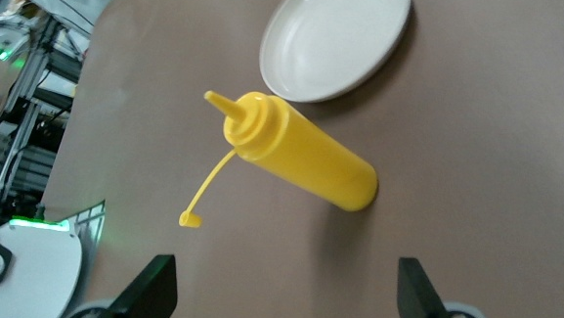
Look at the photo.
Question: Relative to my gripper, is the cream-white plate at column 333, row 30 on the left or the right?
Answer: right

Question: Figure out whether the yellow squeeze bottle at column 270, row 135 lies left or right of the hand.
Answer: left

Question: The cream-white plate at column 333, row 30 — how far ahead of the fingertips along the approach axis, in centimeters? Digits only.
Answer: 30.1

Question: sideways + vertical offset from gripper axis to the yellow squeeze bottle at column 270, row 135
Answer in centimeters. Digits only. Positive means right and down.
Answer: -1.6, -4.7

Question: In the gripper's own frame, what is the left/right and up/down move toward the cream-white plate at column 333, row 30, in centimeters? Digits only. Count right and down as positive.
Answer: 3.6, -14.0

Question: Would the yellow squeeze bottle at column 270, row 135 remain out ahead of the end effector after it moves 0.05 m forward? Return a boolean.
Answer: true

